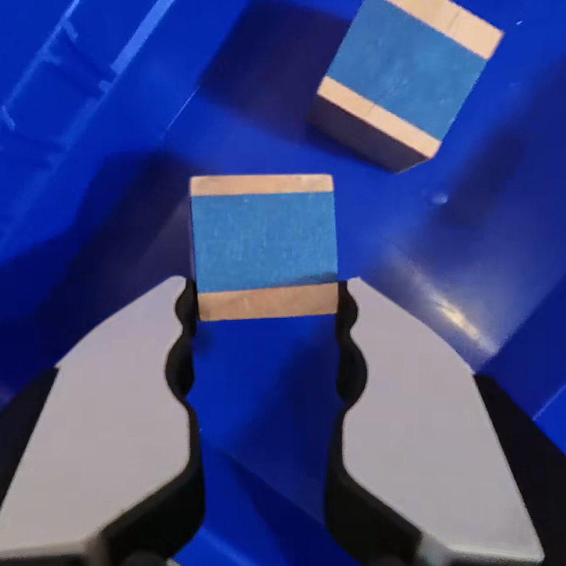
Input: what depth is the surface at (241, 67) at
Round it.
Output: 18 cm.
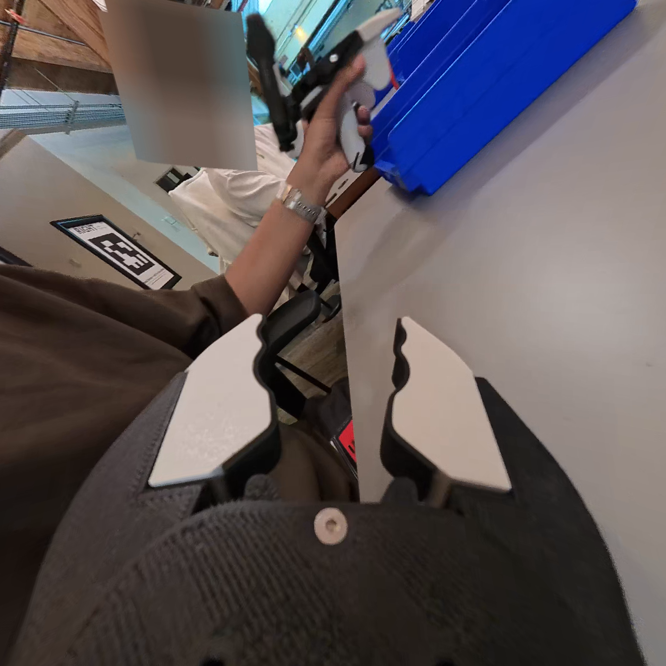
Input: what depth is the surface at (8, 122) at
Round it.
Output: 273 cm.
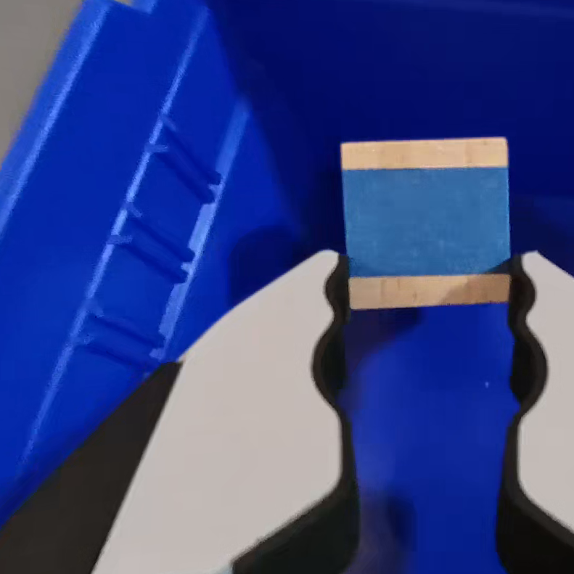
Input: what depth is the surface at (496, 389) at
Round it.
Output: 17 cm.
